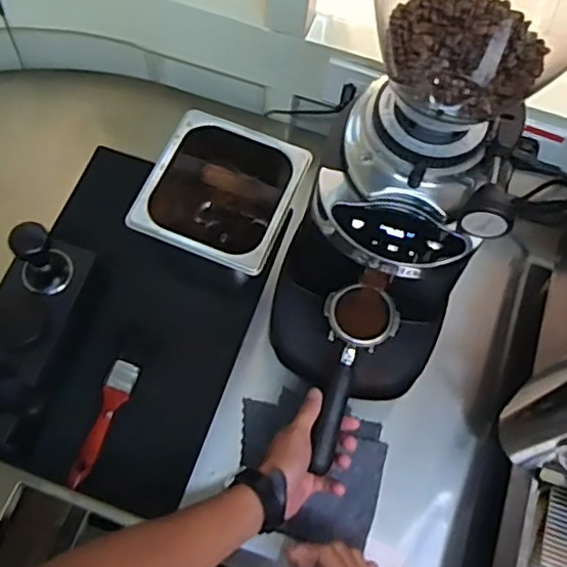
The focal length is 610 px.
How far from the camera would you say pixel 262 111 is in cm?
95.6

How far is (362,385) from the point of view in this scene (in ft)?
2.41

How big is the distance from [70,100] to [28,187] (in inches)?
10.35

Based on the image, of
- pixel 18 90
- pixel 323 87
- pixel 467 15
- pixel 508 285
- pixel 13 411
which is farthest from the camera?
pixel 18 90

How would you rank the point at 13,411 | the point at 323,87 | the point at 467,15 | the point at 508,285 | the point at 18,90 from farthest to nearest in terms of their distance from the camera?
the point at 18,90
the point at 508,285
the point at 323,87
the point at 13,411
the point at 467,15

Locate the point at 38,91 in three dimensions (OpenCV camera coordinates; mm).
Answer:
(-418, -327, 1044)

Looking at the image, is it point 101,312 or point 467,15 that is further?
point 101,312

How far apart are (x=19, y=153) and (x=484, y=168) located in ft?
3.05

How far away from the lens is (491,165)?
569mm

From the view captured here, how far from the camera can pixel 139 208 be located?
677mm

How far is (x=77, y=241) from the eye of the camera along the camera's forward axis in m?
1.01

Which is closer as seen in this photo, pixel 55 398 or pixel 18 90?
pixel 55 398

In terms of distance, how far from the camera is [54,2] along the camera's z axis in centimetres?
90.8

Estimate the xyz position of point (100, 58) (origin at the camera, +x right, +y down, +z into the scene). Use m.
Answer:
(-0.294, -0.359, 0.990)

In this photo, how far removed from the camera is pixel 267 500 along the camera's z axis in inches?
23.70

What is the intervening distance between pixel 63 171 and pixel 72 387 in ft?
2.06

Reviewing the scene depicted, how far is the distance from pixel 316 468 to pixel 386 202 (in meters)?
0.29

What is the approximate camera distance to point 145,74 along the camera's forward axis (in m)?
1.01

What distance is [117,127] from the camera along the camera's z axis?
3.626 feet

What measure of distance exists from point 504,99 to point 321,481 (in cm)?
42.5

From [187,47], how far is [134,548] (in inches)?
29.86

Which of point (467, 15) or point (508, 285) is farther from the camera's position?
point (508, 285)

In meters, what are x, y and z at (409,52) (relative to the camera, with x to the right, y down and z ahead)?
(0.100, -0.182, 0.503)
